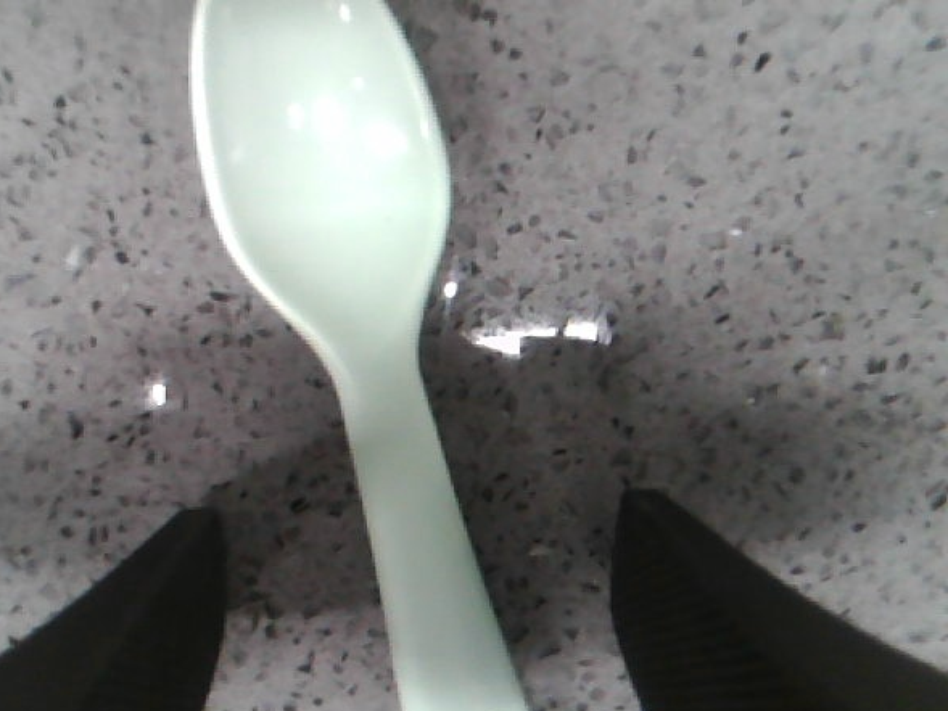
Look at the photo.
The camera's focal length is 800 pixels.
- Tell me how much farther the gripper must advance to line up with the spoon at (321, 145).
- 1.2 centimeters
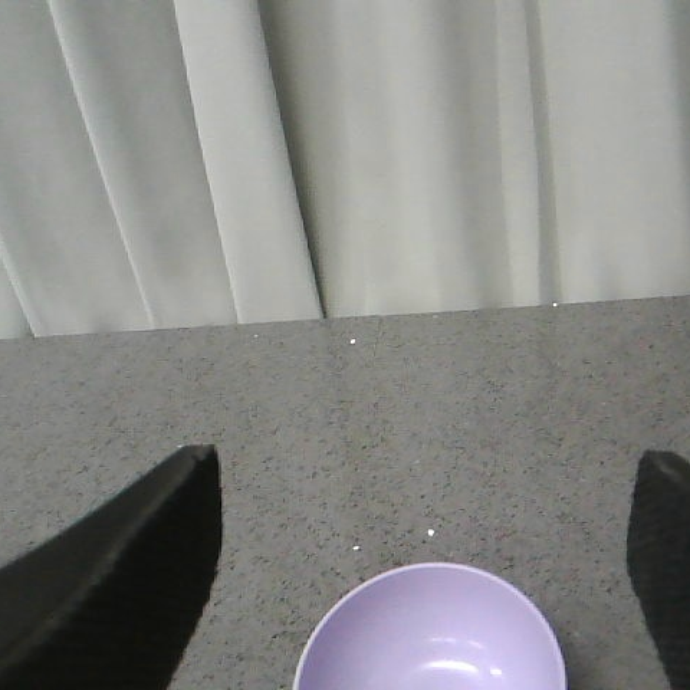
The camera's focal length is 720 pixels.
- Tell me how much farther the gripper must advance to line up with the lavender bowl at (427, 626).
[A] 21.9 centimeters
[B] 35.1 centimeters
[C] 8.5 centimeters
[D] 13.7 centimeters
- [A] 21.9 centimeters
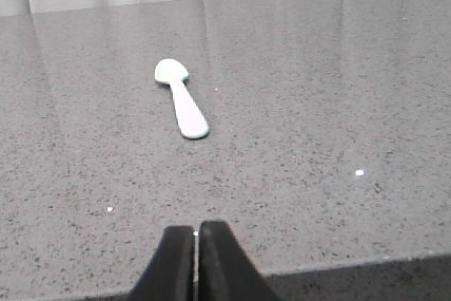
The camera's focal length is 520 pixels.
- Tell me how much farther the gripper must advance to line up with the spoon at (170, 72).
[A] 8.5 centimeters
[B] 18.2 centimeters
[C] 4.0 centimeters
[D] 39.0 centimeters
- [D] 39.0 centimeters
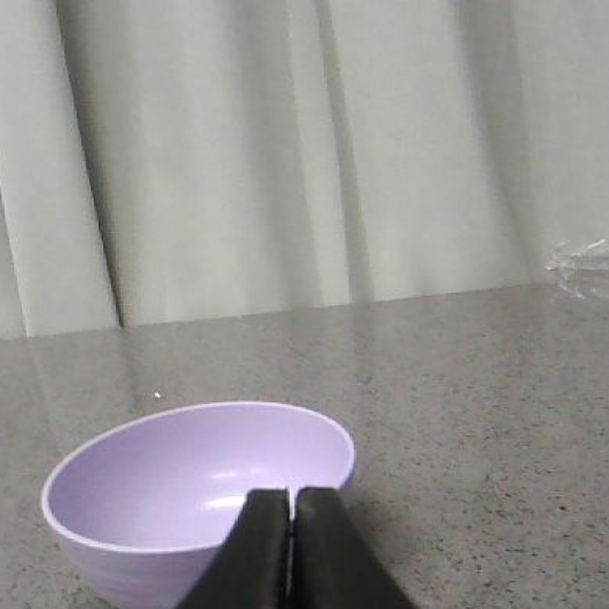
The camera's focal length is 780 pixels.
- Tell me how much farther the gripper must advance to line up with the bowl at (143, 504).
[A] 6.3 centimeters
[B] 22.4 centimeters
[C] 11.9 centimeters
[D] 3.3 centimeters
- [B] 22.4 centimeters
